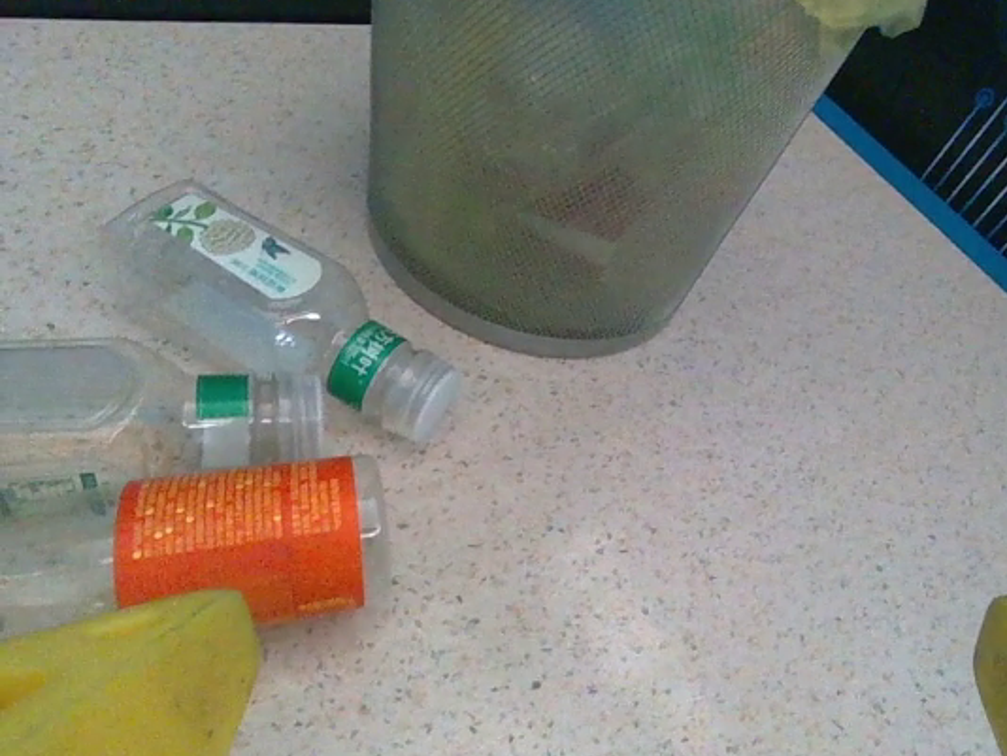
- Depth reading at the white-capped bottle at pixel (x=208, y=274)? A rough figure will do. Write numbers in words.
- Thirty-two centimetres.
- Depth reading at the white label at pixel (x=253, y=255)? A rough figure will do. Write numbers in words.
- Thirty-two centimetres.
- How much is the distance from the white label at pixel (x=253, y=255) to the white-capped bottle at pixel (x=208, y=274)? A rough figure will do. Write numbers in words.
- Two centimetres.
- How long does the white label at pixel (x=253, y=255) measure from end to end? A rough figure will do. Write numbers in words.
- Seven centimetres.
